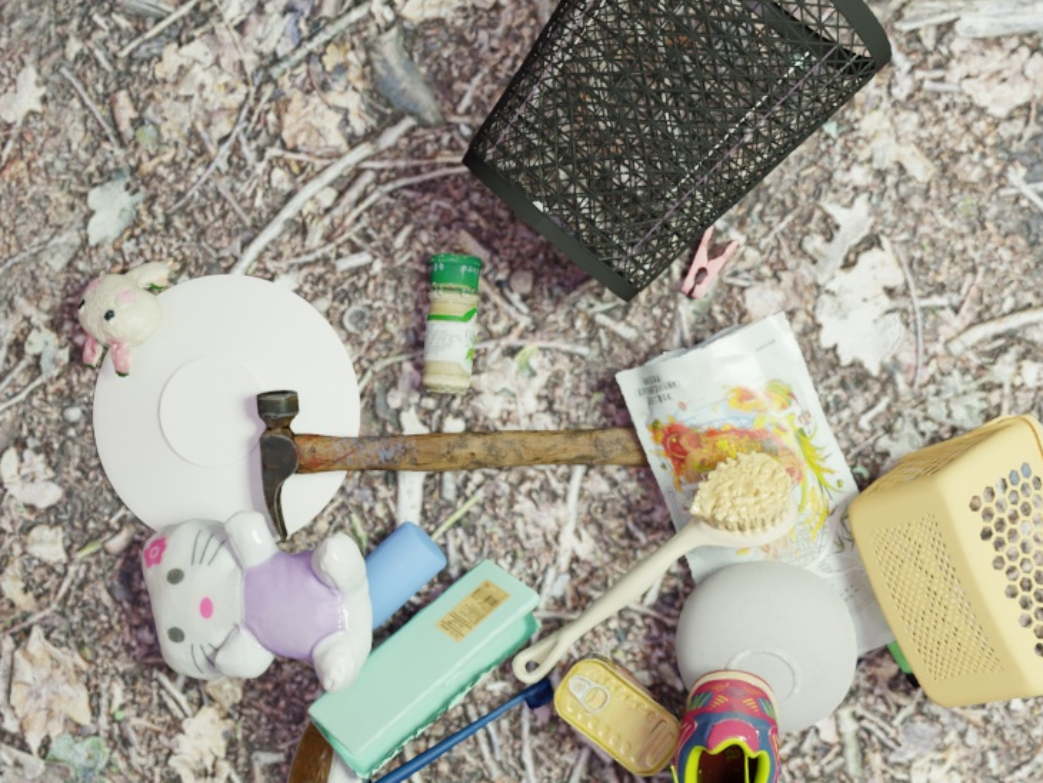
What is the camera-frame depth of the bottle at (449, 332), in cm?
103.7
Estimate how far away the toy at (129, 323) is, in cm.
106.9
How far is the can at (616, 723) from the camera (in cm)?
100.8
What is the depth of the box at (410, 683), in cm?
98.7
